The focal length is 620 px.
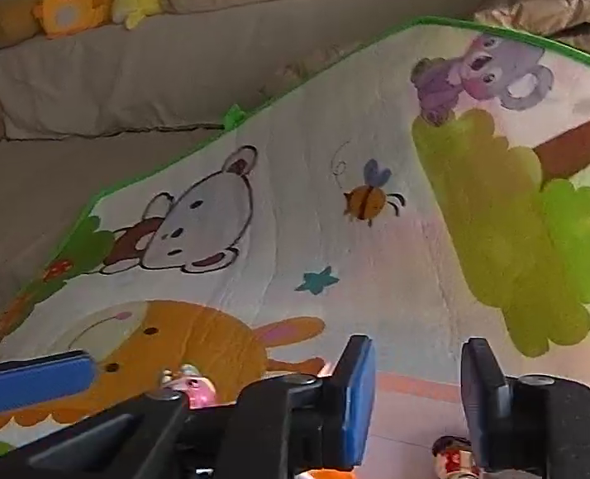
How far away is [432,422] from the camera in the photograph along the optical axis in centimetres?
38.2

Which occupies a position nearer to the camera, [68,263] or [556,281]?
[556,281]

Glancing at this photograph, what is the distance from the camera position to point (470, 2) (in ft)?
3.805

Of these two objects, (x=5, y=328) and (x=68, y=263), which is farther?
(x=68, y=263)

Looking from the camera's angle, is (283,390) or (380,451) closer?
(283,390)

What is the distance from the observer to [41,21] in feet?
5.403

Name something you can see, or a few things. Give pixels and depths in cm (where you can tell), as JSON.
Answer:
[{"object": "doll keychain", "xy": [459, 478], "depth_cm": 34.2}, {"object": "play mat", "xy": [490, 210], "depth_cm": 53.6}, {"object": "small pink toy", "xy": [188, 385]}, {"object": "sofa", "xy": [118, 78], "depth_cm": 151.0}]

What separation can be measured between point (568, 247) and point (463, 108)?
0.188 metres

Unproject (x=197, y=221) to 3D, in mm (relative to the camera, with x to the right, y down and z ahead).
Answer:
(-132, -23, 829)

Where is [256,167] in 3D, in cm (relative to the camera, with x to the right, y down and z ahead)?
(-5.1, -9.4, 80.7)

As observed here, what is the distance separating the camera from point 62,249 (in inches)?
37.24

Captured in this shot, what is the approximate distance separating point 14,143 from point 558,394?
185.6 centimetres

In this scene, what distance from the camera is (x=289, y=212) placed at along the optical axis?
730 mm

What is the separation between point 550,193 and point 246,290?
329mm

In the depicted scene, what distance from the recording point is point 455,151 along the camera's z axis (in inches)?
22.72

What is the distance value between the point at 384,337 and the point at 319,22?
0.885m

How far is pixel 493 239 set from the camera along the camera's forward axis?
527 millimetres

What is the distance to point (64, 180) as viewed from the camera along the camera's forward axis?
1.335 meters
